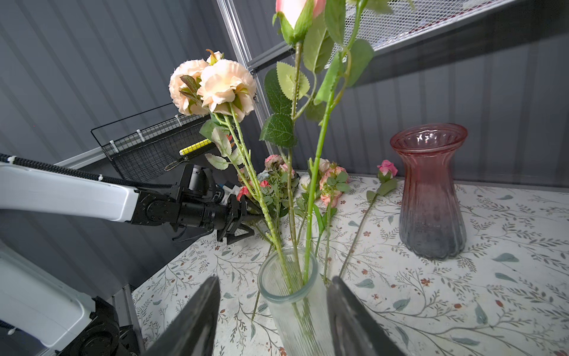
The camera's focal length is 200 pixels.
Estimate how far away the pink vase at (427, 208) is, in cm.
33.5
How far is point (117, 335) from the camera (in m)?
0.345
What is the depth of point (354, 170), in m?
0.754
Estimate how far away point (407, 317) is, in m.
0.309
